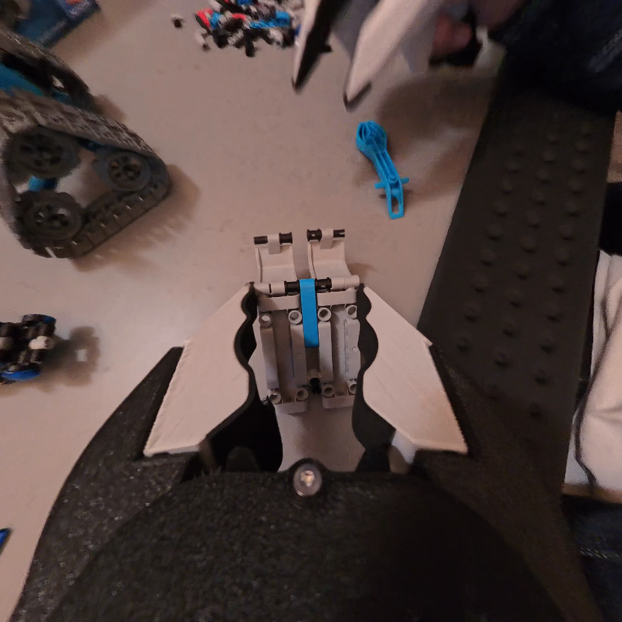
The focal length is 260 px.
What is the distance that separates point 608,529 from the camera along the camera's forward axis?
14.1 centimetres

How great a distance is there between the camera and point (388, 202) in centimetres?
21.1

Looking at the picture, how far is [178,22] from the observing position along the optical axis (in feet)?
0.922

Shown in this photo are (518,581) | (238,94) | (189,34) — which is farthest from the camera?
(189,34)

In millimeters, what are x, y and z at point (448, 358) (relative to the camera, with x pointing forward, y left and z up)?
(164, -86, -30)

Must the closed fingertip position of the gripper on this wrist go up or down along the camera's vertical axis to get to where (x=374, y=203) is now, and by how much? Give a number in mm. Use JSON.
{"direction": "up", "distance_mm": 76}

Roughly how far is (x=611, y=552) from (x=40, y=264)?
409 mm

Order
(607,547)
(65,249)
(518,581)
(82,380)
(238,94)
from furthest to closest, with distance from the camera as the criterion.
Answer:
(238,94) → (65,249) → (82,380) → (607,547) → (518,581)

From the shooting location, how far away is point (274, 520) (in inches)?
1.81

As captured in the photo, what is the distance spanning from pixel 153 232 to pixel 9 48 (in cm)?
12.3

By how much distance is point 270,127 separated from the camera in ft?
0.798

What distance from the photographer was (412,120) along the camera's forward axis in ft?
0.802

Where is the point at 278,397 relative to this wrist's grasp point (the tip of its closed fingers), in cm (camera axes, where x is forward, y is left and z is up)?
(0.4, 2.0, -6.7)

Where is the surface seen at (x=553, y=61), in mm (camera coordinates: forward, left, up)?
(232, -216, 222)

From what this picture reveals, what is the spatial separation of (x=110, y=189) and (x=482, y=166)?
312 mm

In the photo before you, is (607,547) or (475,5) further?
(475,5)

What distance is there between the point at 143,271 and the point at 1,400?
0.404 feet

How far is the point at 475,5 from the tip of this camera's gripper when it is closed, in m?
0.235

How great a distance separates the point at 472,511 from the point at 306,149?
26.5 centimetres

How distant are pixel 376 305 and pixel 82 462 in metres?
0.104

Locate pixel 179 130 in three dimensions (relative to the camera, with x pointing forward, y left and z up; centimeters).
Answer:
(24.3, 12.2, 16.8)

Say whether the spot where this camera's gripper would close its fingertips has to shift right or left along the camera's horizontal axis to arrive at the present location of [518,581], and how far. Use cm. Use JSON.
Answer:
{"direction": "right", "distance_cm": 3.2}

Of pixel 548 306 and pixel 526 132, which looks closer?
pixel 548 306

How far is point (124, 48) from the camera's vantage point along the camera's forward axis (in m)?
0.274

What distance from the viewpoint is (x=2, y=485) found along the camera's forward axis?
6.38 inches

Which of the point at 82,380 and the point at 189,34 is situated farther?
the point at 189,34

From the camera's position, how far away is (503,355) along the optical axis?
0.163m
